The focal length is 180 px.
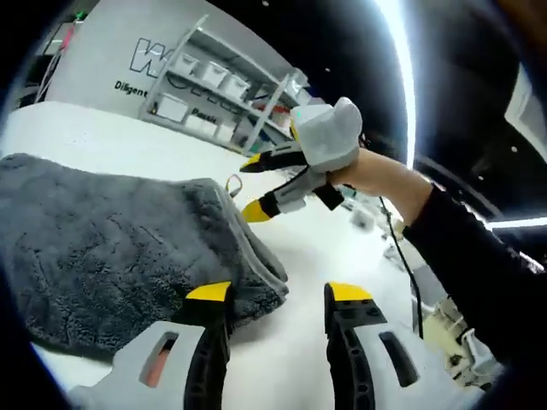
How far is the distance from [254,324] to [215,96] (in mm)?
3103

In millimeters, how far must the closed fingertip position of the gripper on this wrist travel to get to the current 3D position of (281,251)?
144

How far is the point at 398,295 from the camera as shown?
0.961 ft

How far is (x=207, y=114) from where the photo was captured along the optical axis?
2561mm

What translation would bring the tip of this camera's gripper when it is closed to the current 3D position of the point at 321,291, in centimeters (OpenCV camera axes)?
(6.2, 6.4, 8.8)

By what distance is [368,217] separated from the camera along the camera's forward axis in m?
0.88

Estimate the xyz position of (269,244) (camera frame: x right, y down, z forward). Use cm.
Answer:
(-1.0, 6.1, 26.7)

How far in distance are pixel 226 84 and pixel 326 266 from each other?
2.37 m

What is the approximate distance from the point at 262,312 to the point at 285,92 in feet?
10.13

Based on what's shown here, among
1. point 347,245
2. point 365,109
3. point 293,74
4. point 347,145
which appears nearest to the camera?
point 347,145

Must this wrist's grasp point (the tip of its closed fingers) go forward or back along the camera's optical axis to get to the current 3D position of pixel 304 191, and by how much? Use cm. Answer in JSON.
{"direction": "forward", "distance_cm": 10.3}

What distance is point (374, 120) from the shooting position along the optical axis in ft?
12.20

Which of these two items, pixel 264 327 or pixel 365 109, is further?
pixel 365 109

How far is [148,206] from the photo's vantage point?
4.91 inches

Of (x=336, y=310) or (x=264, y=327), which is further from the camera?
(x=264, y=327)

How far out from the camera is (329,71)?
272.6 cm

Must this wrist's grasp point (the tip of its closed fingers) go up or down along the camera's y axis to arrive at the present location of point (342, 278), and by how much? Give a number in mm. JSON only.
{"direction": "down", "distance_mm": 74}

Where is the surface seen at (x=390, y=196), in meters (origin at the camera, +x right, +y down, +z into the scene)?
(0.166, -0.011, 0.227)

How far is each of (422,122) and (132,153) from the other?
4289mm

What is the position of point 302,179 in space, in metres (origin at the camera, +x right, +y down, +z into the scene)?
(0.032, -0.031, 0.227)

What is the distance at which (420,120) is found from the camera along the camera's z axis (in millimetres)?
2491

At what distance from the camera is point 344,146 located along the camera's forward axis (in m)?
0.18

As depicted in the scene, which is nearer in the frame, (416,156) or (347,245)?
(347,245)

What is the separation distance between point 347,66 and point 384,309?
11.477 ft

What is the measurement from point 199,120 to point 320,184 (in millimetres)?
2588

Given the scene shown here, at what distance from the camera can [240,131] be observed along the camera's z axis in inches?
125.39

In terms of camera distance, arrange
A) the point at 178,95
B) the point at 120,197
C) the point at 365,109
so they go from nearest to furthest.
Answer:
the point at 120,197
the point at 178,95
the point at 365,109
